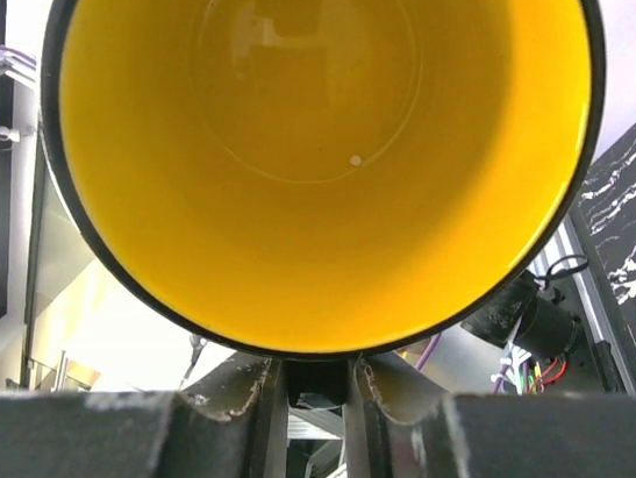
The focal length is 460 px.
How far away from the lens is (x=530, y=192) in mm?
94

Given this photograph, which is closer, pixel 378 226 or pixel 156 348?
pixel 378 226

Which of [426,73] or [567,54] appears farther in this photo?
[426,73]

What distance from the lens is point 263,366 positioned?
9.0 cm

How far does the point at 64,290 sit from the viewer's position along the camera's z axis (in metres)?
3.37

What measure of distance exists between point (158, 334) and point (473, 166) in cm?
266.0

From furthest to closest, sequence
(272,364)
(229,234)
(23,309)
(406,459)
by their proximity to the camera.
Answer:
1. (23,309)
2. (229,234)
3. (272,364)
4. (406,459)

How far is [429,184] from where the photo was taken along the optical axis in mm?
121

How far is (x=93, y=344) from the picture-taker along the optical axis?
2634 mm

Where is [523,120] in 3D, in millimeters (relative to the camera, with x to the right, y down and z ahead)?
(45, -26, 99)

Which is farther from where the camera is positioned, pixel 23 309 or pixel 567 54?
pixel 23 309

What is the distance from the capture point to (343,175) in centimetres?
13.9

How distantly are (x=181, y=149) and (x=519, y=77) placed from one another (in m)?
0.08

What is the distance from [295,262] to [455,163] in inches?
1.90

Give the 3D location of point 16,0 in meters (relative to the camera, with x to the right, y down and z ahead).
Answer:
(-1.374, -1.087, 2.096)

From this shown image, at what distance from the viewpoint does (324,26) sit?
126 millimetres

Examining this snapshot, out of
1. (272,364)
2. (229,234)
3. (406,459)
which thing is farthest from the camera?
(229,234)

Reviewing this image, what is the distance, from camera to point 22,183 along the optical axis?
2881 mm

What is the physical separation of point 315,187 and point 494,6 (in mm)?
65

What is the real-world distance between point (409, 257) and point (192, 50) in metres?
0.08

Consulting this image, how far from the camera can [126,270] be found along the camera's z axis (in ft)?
0.28

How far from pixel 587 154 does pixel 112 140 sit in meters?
0.09

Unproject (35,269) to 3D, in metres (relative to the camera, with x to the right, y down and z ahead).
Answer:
(-2.078, 0.223, 3.333)
